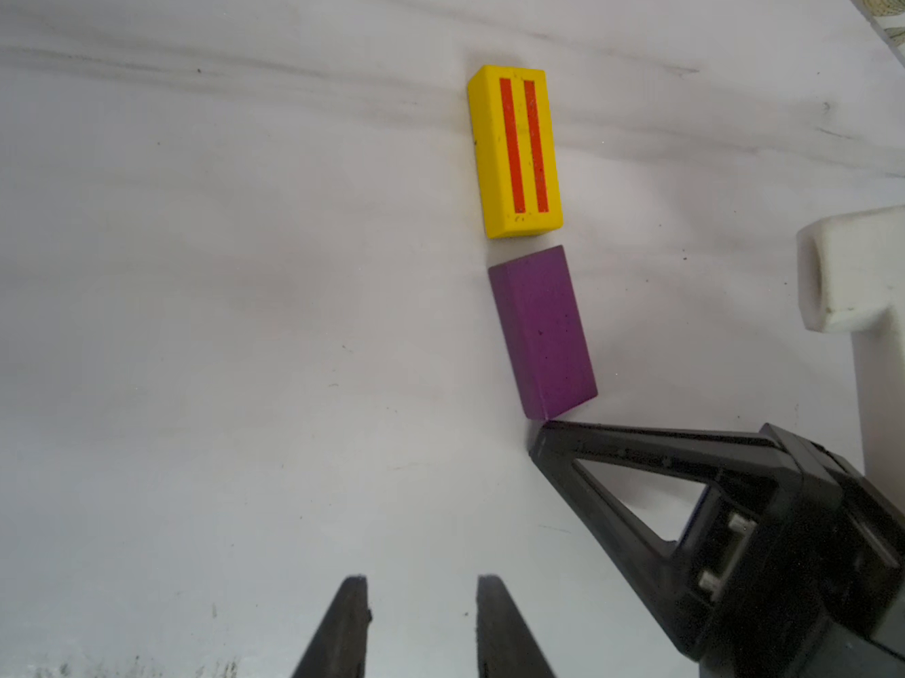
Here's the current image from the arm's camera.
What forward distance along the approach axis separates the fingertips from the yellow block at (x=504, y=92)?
12.9 cm

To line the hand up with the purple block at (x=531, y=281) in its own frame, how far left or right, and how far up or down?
4.1 cm to the right, then 3.0 cm up

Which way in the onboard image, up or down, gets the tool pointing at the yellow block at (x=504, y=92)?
Up

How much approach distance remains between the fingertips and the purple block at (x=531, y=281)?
10.3 cm

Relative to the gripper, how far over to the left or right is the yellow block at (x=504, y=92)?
3.0 cm to the right

